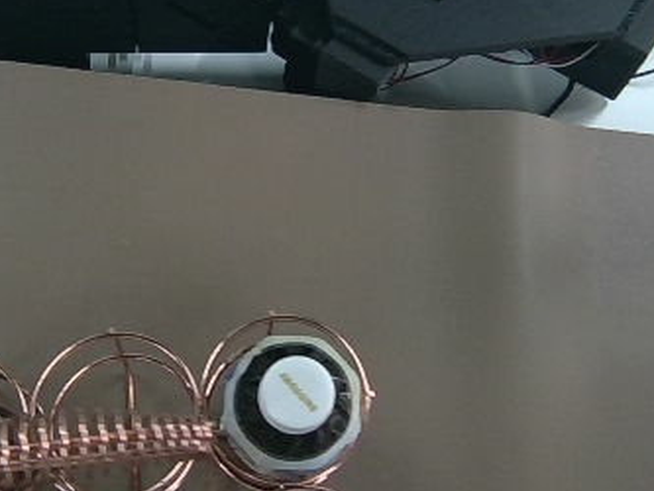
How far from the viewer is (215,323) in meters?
0.572

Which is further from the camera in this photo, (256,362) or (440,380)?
(440,380)

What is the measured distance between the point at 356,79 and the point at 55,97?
0.207m

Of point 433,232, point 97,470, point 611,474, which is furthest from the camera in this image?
point 433,232

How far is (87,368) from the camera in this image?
1.803 ft

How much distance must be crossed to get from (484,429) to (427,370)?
0.048 metres

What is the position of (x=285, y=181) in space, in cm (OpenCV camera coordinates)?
(-2.8, -4.3, 61.0)

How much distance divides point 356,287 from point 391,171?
8.6 cm

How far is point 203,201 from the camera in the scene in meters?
0.598

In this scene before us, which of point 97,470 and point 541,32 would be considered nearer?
point 97,470

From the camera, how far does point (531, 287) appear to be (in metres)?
0.606

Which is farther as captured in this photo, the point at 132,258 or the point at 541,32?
the point at 541,32

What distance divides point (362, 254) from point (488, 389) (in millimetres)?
114

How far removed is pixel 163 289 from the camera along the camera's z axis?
22.63 inches

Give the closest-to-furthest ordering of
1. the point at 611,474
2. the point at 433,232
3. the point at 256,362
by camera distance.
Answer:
the point at 256,362 < the point at 611,474 < the point at 433,232

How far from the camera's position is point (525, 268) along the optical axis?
0.611 metres

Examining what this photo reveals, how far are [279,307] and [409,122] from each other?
161mm

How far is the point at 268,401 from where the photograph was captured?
1.364 feet

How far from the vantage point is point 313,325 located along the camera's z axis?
0.570m

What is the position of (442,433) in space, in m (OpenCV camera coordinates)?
(0.069, 0.113, 0.568)

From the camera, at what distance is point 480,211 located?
0.620 meters

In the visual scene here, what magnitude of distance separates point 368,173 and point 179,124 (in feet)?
0.434

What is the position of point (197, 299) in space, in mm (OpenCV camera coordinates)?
(-82, 34, 575)
